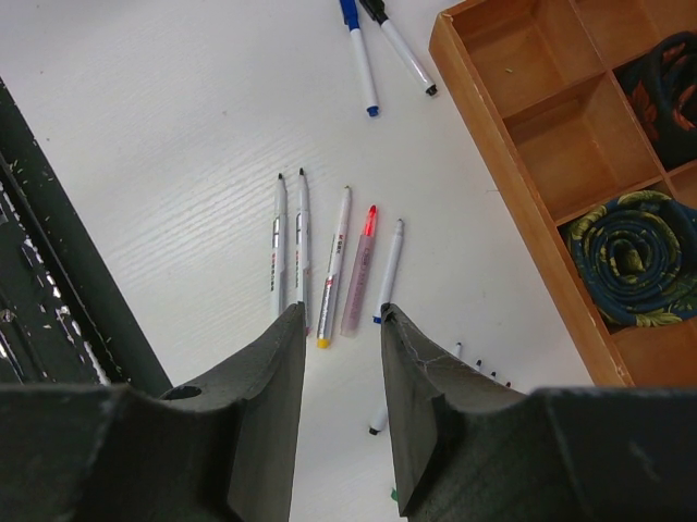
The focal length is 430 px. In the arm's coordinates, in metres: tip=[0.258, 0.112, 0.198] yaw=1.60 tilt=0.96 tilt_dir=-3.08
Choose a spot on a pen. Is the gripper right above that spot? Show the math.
Pen: pixel (328, 309)
Going straight down, the gripper lands at: (353, 299)
Offset right in the picture ≈ -0.020 m
Offset up in the picture ≈ -0.007 m
Picture right, in the arm's axes = (cos(yaw), sin(yaw)) = (cos(1.60), sin(1.60)) = (-0.029, 1.000)
Picture up, in the arm's axes = (-sin(yaw), cos(yaw)) = (-1.000, -0.029)
Move = offset right × picture right + offset up × picture up = -0.020 × (-0.029, 1.000) + (-0.007) × (-1.000, -0.029) = (0.008, -0.020) m
New position = tip + move = (0.258, 0.112) + (0.008, -0.020) = (0.266, 0.092) m
Length of the move = √(0.008² + (-0.020)²) = 0.022 m
Lined up (within 0.02 m)? 0.022 ≥ 0.02, so no
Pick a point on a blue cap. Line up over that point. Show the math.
Blue cap: pixel (352, 19)
Going straight down, the gripper lands at: (353, 299)
Offset right in the picture ≈ -0.001 m
Offset up in the picture ≈ 0.226 m
Picture right, in the arm's axes = (cos(yaw), sin(yaw)) = (cos(1.60), sin(1.60)) = (-0.029, 1.000)
Picture up, in the arm's axes = (-sin(yaw), cos(yaw)) = (-1.000, -0.029)
Move = offset right × picture right + offset up × picture up = -0.001 × (-0.029, 1.000) + 0.226 × (-1.000, -0.029) = (-0.226, -0.008) m
New position = tip + move = (0.258, 0.112) + (-0.226, -0.008) = (0.032, 0.104) m
Length of the move = √((-0.226)² + (-0.008)²) = 0.226 m
Lined up to begin with (within 0.02 m)? 0.226 ≥ 0.02, so no
